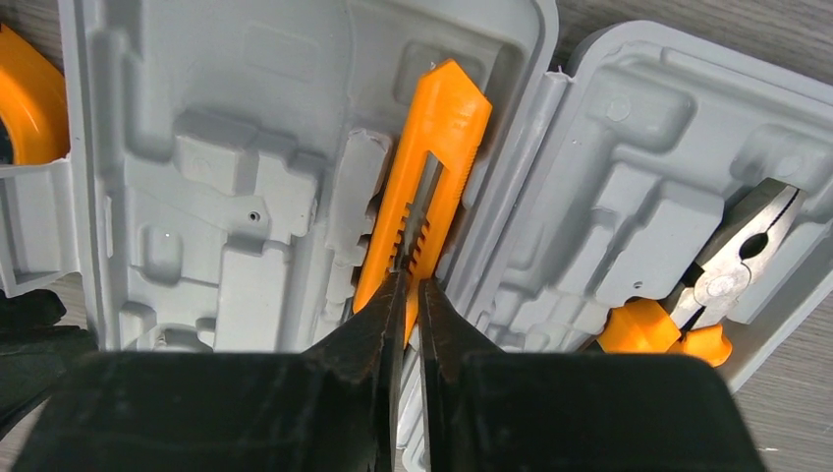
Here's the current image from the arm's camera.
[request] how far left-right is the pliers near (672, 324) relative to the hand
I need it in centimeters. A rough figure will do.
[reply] right by 10 centimeters
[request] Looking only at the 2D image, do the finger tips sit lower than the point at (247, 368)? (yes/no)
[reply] no
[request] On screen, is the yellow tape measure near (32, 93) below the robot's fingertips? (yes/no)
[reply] no
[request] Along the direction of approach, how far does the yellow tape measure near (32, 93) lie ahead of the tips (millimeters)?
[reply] around 27 millimeters
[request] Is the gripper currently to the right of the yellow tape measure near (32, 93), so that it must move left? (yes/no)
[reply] yes
